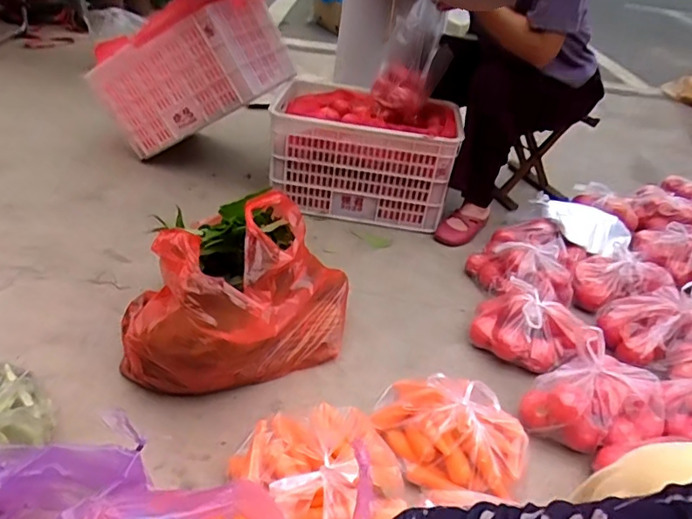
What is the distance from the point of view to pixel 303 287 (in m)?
1.014

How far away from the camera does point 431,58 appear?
1.288 metres

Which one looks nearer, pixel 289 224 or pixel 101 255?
pixel 289 224

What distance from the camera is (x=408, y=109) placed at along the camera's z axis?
4.466 ft

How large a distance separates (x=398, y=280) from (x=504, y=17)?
2.081 feet

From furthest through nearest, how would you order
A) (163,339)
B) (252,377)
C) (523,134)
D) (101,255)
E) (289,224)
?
(523,134) > (101,255) > (289,224) > (252,377) > (163,339)

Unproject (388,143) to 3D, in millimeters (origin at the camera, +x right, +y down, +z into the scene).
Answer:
(107, -293, 1325)

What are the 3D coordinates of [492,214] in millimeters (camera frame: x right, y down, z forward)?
(409, -126, 1464)

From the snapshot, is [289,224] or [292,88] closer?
[289,224]

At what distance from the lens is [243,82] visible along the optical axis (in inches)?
55.78

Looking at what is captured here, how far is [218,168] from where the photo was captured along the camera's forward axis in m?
1.709

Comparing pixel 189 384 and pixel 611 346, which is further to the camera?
pixel 611 346

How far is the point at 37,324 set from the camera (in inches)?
41.97

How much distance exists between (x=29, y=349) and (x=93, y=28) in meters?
1.882

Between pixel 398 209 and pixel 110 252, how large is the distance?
2.457ft

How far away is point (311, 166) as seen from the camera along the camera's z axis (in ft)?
4.668

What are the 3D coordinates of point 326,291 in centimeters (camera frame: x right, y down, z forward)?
(-4.2, 6.8, 111.5)

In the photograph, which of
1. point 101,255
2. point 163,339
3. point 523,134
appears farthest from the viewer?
point 523,134

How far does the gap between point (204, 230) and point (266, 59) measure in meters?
0.666

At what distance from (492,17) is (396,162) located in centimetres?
39.8

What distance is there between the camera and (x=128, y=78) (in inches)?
60.35

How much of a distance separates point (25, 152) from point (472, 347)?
1386 millimetres

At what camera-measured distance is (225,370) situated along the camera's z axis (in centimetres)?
89.2
